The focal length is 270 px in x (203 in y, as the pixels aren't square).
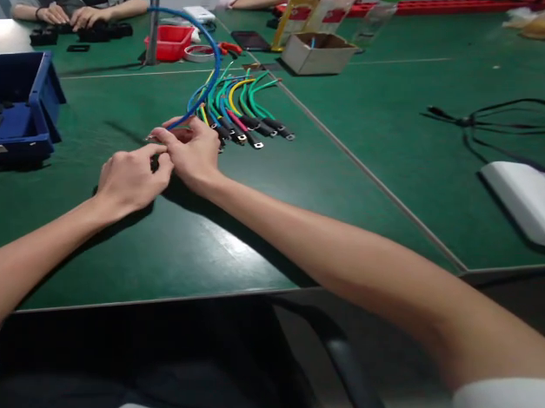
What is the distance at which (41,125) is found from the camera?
26.2 cm

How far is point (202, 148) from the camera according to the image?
325mm

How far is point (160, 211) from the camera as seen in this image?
320 mm

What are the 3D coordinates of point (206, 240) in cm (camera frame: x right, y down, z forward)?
(-7.1, 5.8, 32.0)

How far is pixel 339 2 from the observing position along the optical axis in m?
0.664

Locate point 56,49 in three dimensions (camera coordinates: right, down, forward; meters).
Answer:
(-0.548, -0.571, 0.529)

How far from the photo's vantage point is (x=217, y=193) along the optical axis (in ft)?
1.035

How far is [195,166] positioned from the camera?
315mm

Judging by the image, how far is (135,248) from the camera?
282 mm

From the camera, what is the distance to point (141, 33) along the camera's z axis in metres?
0.660

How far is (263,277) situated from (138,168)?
0.660 ft

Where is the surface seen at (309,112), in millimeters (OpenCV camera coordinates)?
(69, -231, 570)

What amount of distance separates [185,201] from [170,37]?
26.98 inches

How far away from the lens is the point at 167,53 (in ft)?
1.875

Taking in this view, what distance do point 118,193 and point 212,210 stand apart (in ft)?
0.408

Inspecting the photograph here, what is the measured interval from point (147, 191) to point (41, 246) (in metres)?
0.130
